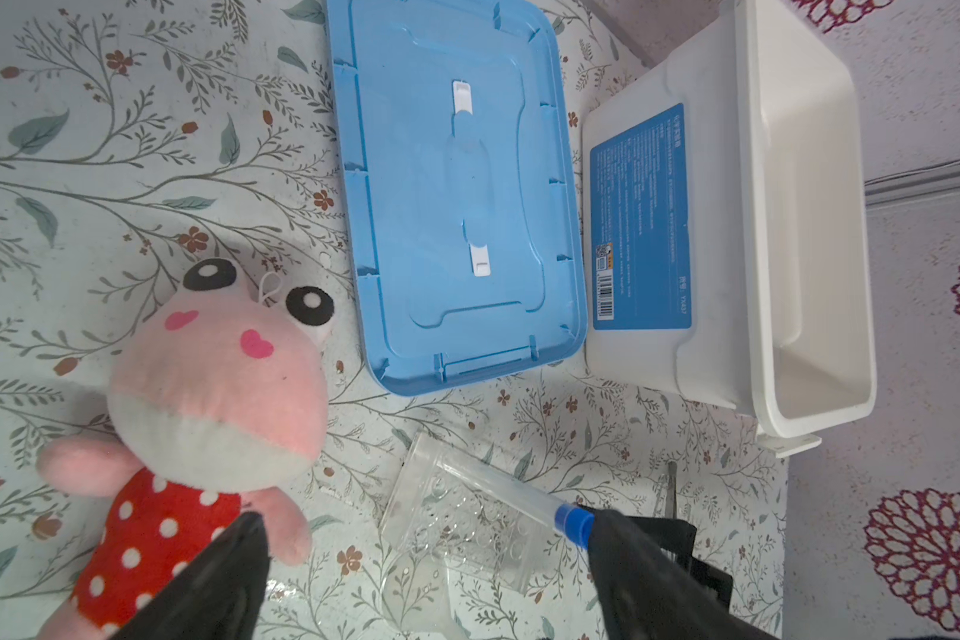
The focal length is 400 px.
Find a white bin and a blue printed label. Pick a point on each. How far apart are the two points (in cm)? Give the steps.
White bin: at (794, 196), depth: about 43.6 cm
Blue printed label: at (640, 214), depth: about 37.1 cm
Difference in the image plane: about 20.7 cm
Depth difference = 43.6 - 37.1 = 6.5 cm
Total distance = sqrt(difference in the image plane^2 + depth difference^2) = sqrt(20.7^2 + 6.5^2) = 21.7 cm
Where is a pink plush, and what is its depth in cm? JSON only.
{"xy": [216, 389], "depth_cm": 18.4}
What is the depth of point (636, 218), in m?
0.374
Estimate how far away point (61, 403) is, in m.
0.221
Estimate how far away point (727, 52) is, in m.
0.305
